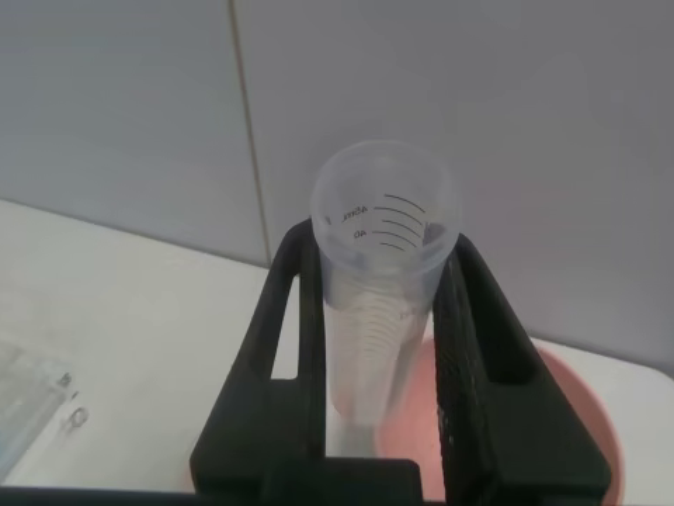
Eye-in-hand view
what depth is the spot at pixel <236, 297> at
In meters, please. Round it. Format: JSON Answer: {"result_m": 0.44}
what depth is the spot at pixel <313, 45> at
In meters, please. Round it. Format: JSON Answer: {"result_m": 0.29}
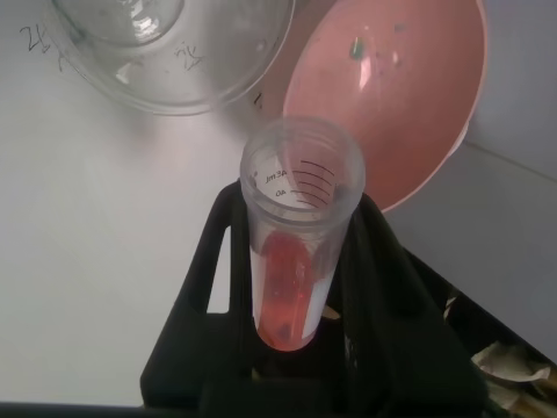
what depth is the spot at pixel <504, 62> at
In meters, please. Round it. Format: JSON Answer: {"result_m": 0.31}
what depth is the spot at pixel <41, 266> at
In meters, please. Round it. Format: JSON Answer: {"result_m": 0.24}
